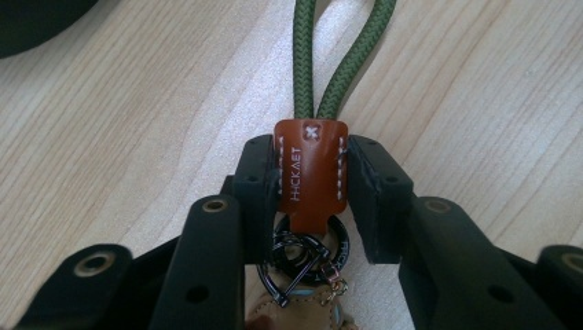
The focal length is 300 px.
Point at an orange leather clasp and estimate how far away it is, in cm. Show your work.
Location: (310, 139)
Edges: (310, 120), (310, 233)
Apparent size = 233 - 120 = 113 px
True size ≈ 3.4 cm
Distance = focal length · true size / apparent size = 300 · 3.4 / 113 = 9.0 cm
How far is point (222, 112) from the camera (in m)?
0.11
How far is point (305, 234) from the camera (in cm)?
9.3
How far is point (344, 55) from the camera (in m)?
0.11
